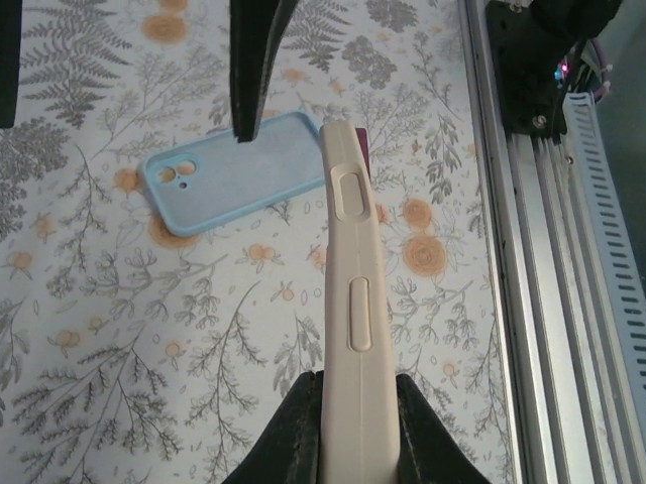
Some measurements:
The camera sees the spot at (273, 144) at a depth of 39.0 centimetres.
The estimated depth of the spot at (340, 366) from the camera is 7.5 centimetres.
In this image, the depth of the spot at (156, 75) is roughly 40.3 centimetres.
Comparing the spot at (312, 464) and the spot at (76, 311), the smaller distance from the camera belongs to the spot at (312, 464).
